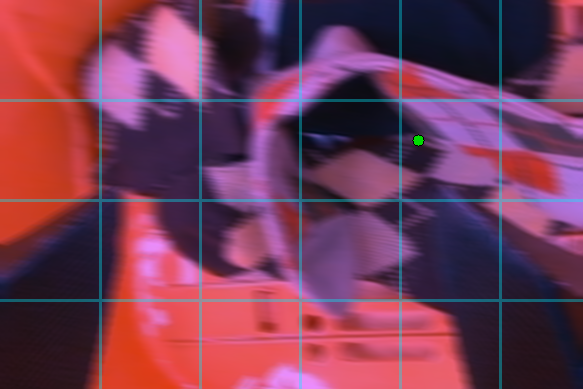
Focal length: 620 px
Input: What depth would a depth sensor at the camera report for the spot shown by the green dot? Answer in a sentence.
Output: From where the picture was taken, the spot shown by the green dot is about 315 mm away.
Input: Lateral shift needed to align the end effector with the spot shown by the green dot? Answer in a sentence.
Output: To line the gripper up with the spot shown by the green dot, it needs to move 70 mm right.
